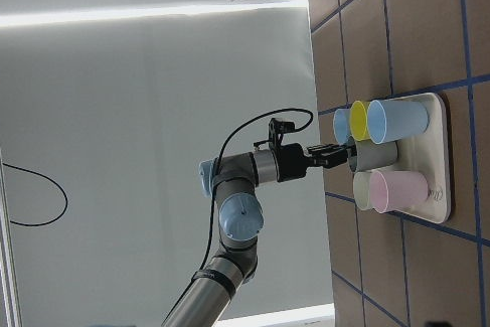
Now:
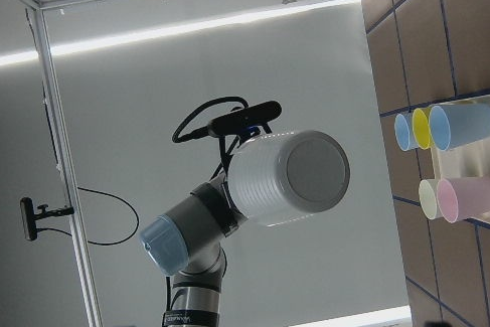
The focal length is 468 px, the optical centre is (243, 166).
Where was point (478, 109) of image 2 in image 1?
[412, 106]
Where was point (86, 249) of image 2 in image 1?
[7, 229]
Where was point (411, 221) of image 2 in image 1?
[340, 217]
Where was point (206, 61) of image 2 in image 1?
[148, 49]
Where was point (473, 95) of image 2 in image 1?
[408, 93]
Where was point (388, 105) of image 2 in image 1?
[328, 103]
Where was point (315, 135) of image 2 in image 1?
moved
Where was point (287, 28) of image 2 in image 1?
[232, 25]
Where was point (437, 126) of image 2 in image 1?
[374, 119]
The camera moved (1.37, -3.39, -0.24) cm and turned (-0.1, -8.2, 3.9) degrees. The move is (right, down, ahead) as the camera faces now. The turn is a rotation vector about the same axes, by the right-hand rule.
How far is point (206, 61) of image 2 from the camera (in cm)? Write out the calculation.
Same point in image 1: (148, 49)
Lens distortion: small
With the camera's turn undone = (148, 49) rotated by (0.1, 8.2, -3.9) degrees = (209, 55)
Shift in y = 55 - 61 = -6 px, too small to triangulate
Depth ≈ 261.6 cm
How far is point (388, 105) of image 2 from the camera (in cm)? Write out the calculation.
Same point in image 1: (328, 103)
Lens distortion: small
With the camera's turn undone = (328, 103) rotated by (0.1, 8.2, -3.9) degrees = (395, 92)
Shift in y = 92 - 105 = -13 px
Pixels from centre = 92 - 166 = -74 px
Depth = (focal length × move down - pixels from centre × move ahead) / shift = (468 × (-3.39) - (-74) × (-0.24)) / (-13) = (-1586.52 - 17.76) / (-13) = -1604.28 / (-13) = 123.4 cm
